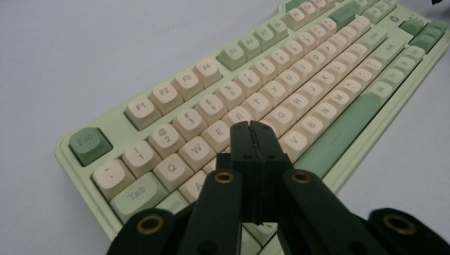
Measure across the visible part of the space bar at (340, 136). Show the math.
Physical size ≈ 1.8 cm
Opposite edges: (330, 126), (349, 144)
Apparent size = √((349 - 330)² + (144 - 126)²) = 26 px
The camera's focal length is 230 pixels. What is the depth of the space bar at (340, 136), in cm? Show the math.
Distance = focal length × physical size / apparent size = 230 × 1.8 / 26 = 15.9 cm
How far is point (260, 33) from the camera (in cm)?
20.0
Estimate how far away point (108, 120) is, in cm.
15.3
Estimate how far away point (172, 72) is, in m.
0.22
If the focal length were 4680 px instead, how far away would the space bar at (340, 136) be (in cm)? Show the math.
Distance = focal length × physical size / apparent size = 4680 × 1.8 / 26 = 324.0 cm
